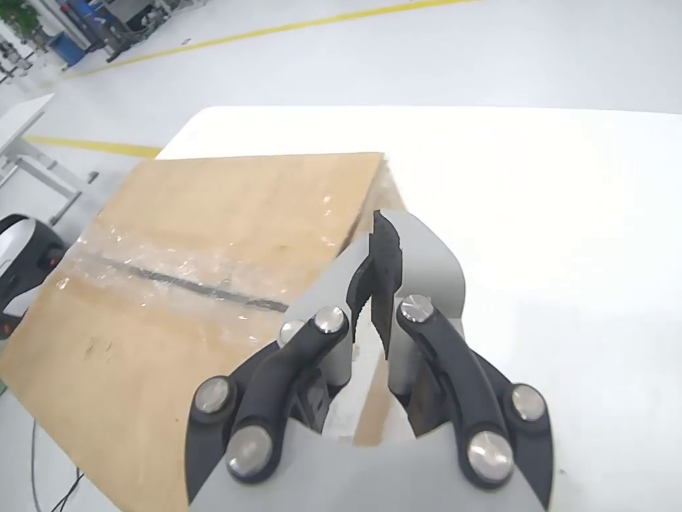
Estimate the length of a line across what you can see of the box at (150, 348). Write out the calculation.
Real span: about 23.9 cm
Edges: (73, 461), (284, 156)
Apparent span = sqrt((284 - 73)^2 + (461 - 156)^2) = 371 px
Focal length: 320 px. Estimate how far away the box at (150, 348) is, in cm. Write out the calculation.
Distance from the camera = focal length * real span / apparent span = 320 * 23.9 / 371 = 20.6 cm
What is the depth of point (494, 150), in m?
0.39
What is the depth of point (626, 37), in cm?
125.6
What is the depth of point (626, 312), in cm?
25.6
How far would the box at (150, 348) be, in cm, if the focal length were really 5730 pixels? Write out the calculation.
Distance from the camera = focal length * real span / apparent span = 5730 * 23.9 / 371 = 369.1 cm
